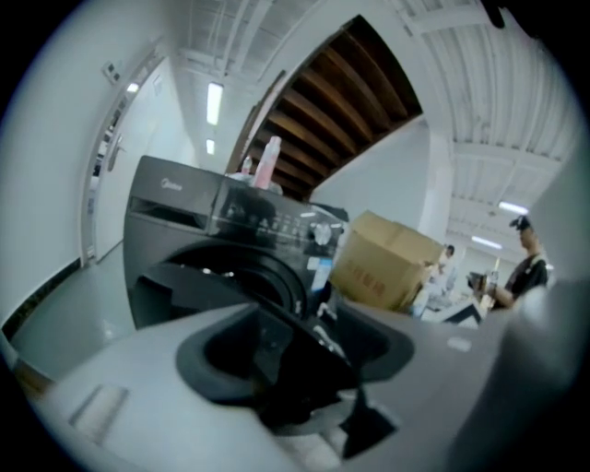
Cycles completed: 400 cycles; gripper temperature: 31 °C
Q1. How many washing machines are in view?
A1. Just one

Q2. What is the distance between the point at (285, 205) and the dark front-loading washing machine located at (180, 217), measured point to point? Tell me briefly.
A2. Just about 233 mm.

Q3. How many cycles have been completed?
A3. 400 cycles have been completed.

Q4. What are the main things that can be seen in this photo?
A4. A dark washing machine, a cardboard box, a pink bottle, a wooden staircase, a door, ceiling lights and people in the background.

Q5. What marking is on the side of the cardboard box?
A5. It has a line of red printed characters.

